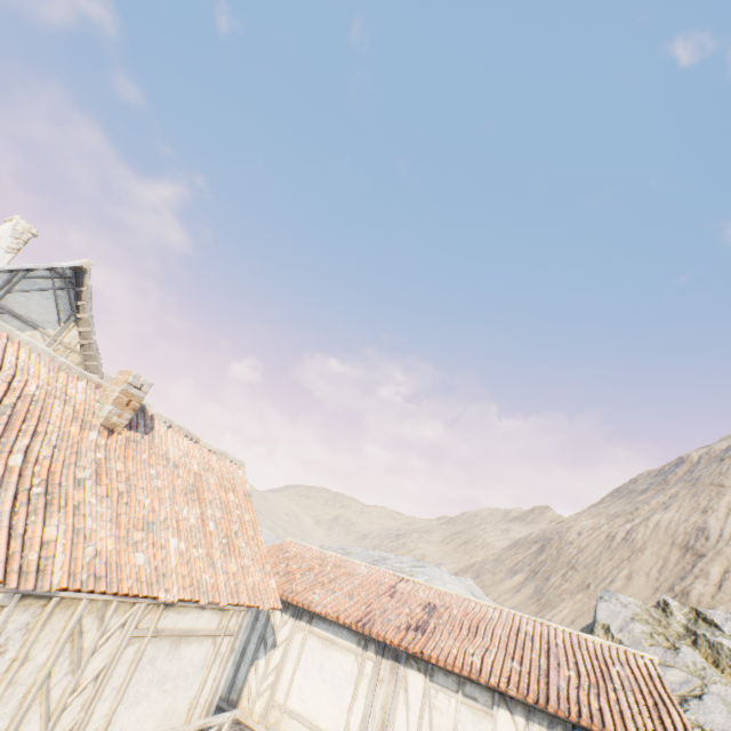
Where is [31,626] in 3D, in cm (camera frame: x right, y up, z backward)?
(-415, -324, -454)

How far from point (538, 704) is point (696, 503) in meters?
57.8

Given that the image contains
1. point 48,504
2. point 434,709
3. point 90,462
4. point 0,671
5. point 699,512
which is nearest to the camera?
point 0,671

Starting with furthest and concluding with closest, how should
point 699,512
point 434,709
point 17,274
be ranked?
point 699,512
point 17,274
point 434,709

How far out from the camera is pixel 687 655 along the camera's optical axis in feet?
45.5

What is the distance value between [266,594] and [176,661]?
7.70 feet

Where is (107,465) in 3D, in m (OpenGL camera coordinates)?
(-4.67, -1.81, -6.62)

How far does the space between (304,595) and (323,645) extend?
4.39ft

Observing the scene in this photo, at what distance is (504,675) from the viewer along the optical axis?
26.2 feet

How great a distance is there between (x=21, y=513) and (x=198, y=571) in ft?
10.7

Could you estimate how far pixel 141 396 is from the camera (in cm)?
769

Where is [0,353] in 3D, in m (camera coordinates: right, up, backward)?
(-5.96, 0.20, -5.96)

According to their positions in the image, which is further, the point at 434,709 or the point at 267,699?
the point at 267,699

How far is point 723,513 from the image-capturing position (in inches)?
1689

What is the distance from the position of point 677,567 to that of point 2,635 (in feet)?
173

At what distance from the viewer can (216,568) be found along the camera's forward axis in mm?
7527

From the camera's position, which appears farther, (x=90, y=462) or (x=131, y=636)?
(x=90, y=462)

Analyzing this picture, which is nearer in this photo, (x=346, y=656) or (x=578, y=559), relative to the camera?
(x=346, y=656)

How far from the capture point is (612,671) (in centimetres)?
884

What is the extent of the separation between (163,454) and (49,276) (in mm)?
7785

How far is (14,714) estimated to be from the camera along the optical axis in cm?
443

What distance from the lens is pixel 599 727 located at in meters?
6.84

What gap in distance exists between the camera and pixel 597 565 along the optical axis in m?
44.1
